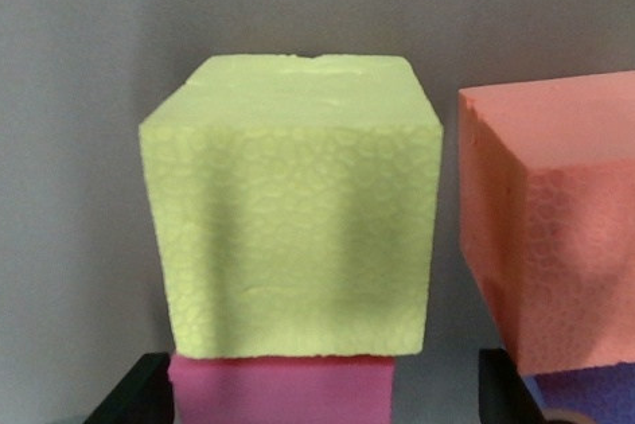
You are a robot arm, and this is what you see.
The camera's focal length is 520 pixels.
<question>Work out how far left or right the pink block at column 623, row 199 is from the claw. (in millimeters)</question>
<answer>Right by 66 mm.</answer>
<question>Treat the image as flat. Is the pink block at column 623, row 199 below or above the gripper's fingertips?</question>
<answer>Above.</answer>
